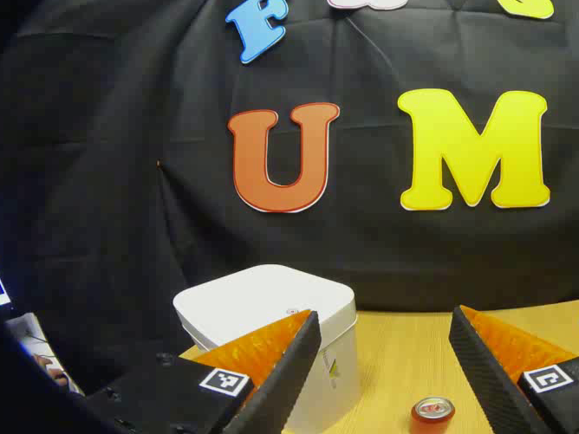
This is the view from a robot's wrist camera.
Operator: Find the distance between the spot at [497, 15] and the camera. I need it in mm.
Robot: 359 mm.
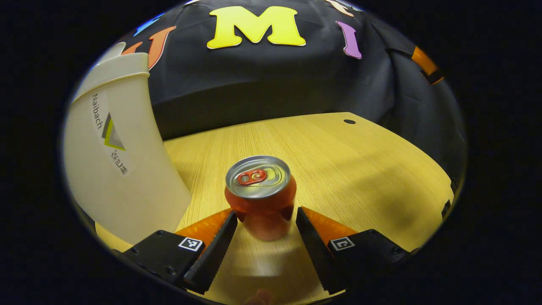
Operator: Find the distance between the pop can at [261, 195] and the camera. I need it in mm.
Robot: 86 mm.
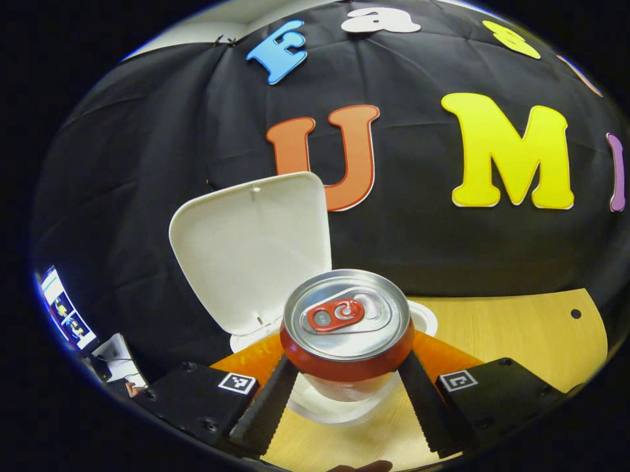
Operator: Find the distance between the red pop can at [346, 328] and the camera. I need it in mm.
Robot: 87 mm.
